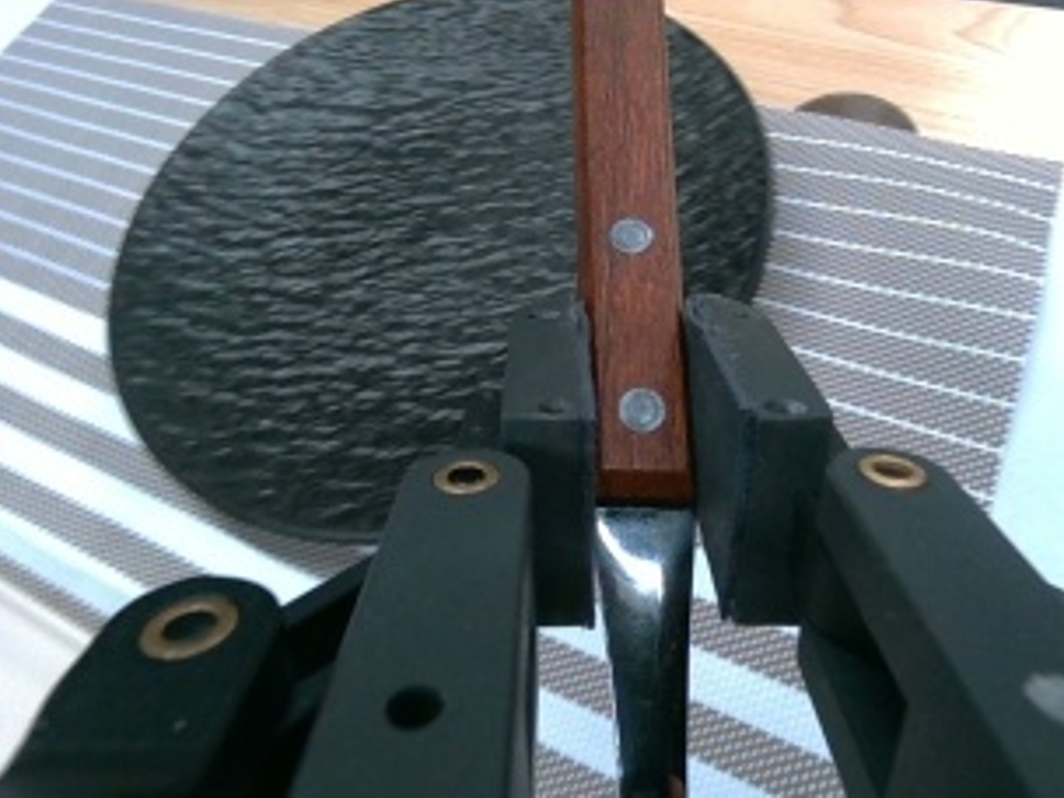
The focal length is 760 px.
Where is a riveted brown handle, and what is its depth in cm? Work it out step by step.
Position in the image: (628, 278)
Endpoints: (580, 239), (678, 234)
Size in the image = √((678 − 580)² + (239 − 234)²) = 98 px
Physical size ≈ 1.3 cm
Depth = focal length × physical size ÷ size in the image = 760 × 1.3 ÷ 98 = 10.1 cm
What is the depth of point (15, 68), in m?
0.35
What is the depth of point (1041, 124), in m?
0.26
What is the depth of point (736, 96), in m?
0.23
